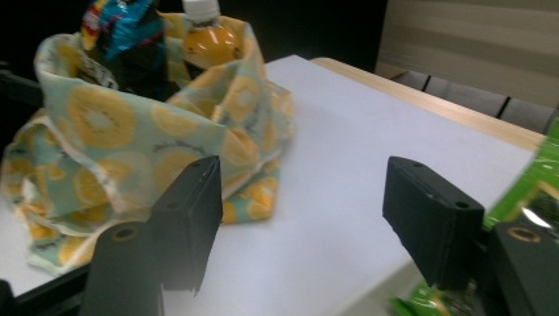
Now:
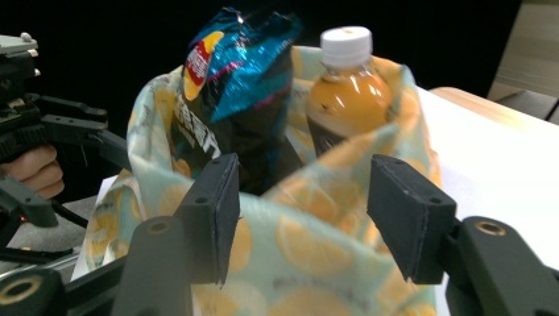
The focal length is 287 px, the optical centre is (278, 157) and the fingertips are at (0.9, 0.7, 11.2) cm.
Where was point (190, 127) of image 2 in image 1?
[91, 72]
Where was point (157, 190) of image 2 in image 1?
[64, 90]
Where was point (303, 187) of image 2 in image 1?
[179, 102]
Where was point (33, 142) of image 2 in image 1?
out of view
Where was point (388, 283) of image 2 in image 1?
[225, 144]
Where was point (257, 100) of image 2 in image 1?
[138, 41]
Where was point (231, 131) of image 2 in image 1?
[121, 64]
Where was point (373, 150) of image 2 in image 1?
[225, 75]
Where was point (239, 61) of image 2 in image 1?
[121, 13]
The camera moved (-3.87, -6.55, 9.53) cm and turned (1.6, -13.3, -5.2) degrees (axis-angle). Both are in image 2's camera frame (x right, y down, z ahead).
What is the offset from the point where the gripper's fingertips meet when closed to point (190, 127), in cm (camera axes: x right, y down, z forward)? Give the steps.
Match in image 1: (91, 72)
Lens distortion: small
Corrected for the turn = (91, 72) rotated by (-1.6, 13.3, 5.2) degrees = (183, 77)
Shift in y = 77 - 127 = -50 px
Pixels from centre = 77 - 157 = -80 px
Depth = (focal length · move down - pixels from centre · move ahead) / shift = (287 · (-6.55) - (-80) · 9.53) / (-50) = (-1879.85 - (-762.4)) / (-50) = -1117.45 / (-50) = 22.3 cm
Right of the camera = (x - centre x) · depth / focal length = (190 - 278) · 22.3 / 287 = -6.8 cm
Down from the camera = (y - centre y) · depth / focal length = (127 - 157) · 22.3 / 287 = -2.3 cm
Offset = (right, down, depth) - fingertips = (-6.8, -2.3, 22.3) - (0.9, 0.7, 11.2) = (-7.7, -3.0, 11.1) cm
Between the fingers? no
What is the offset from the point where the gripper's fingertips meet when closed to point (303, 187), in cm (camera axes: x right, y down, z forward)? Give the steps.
Match in image 1: (179, 102)
Lens distortion: small
Corrected for the turn = (179, 102) rotated by (-1.6, 13.3, 5.2) degrees = (254, 107)
Shift in y = 107 - 187 = -80 px
Pixels from centre = 107 - 157 = -50 px
Depth = (focal length · move down - pixels from centre · move ahead) / shift = (287 · (-6.55) - (-50) · 9.53) / (-80) = (-1879.85 - (-476.5)) / (-80) = -1403.35 / (-80) = 17.5 cm
Right of the camera = (x - centre x) · depth / focal length = (303 - 278) · 17.5 / 287 = 1.5 cm
Down from the camera = (y - centre y) · depth / focal length = (187 - 157) · 17.5 / 287 = 1.8 cm
Offset = (right, down, depth) - fingertips = (1.5, 1.8, 17.5) - (0.9, 0.7, 11.2) = (0.6, 1.1, 6.3) cm
Between the fingers? no
